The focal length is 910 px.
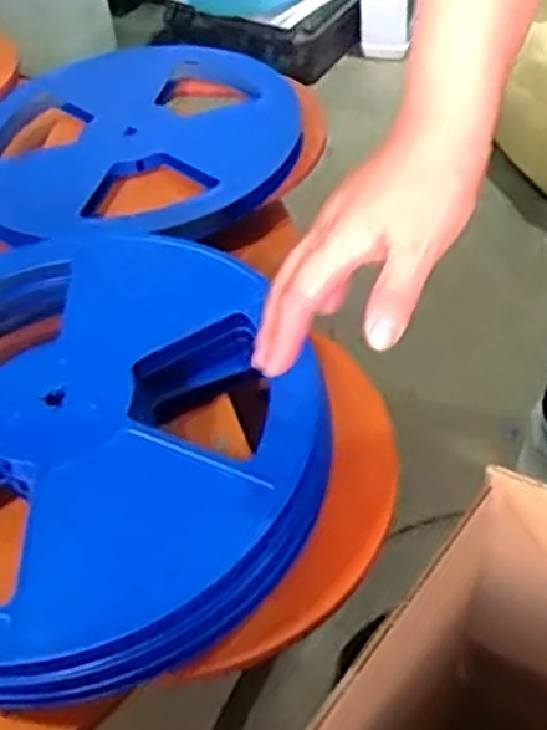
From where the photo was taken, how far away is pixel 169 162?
32.34 inches

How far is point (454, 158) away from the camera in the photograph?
16.55 inches

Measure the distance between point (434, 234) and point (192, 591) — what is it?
223 mm

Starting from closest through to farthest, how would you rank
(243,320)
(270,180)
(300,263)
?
(300,263) < (243,320) < (270,180)

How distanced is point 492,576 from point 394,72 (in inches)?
62.94

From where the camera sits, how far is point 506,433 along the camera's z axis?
1.320 metres

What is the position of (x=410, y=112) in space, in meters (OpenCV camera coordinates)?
(0.068, -0.123, 0.433)

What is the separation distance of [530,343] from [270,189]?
685 mm

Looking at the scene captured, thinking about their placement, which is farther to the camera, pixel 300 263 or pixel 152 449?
pixel 152 449

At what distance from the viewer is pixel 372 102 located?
6.553 feet

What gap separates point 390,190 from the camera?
424mm

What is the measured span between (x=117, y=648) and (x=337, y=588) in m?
0.126

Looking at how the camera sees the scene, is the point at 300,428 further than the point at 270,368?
Yes

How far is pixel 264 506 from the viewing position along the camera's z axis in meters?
0.519

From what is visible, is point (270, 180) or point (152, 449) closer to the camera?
point (152, 449)

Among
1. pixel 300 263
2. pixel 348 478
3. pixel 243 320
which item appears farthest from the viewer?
pixel 243 320

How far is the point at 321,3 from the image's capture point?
180.7cm

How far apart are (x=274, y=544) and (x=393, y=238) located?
0.629 ft

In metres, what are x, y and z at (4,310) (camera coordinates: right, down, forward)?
(-0.202, -0.042, 0.681)

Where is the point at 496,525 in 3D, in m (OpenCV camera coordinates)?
(0.144, 0.101, 0.617)

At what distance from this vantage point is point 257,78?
88.1cm

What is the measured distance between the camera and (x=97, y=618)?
489mm

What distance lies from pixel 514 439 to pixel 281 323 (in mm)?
920
